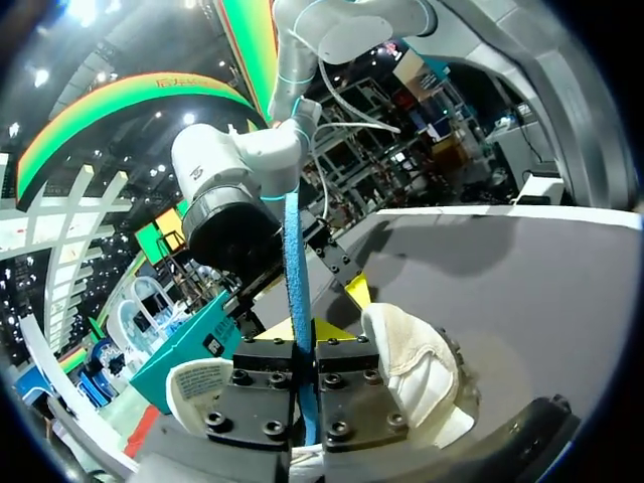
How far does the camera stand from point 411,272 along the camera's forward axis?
330 mm

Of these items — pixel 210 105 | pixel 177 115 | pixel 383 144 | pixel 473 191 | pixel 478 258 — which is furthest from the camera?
pixel 210 105

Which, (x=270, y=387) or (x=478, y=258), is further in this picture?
(x=478, y=258)

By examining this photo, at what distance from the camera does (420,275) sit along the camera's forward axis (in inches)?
11.99

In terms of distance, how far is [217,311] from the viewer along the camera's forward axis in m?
0.536

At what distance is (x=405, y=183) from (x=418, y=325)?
105.98 inches

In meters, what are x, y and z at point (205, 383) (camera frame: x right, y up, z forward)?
(-0.067, -0.087, 0.096)

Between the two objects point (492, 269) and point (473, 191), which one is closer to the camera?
point (492, 269)

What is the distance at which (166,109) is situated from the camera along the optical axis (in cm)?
324.4

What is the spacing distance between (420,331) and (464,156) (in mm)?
3786

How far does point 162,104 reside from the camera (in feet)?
9.926

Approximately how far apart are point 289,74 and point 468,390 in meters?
0.578

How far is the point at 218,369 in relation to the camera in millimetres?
102

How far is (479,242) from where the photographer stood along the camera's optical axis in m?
0.252

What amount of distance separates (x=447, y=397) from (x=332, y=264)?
0.450 feet

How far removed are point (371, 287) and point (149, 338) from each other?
6.259m

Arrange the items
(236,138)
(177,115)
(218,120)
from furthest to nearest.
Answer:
(218,120) > (177,115) > (236,138)

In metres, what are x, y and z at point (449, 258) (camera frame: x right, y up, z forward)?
(0.207, -0.027, 0.281)

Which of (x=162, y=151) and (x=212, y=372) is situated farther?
(x=162, y=151)

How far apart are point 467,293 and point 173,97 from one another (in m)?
5.424

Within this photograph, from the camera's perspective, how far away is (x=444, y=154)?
2951 mm

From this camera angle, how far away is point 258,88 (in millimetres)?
4414

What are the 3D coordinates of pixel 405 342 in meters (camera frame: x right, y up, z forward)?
(0.045, -0.051, 0.092)
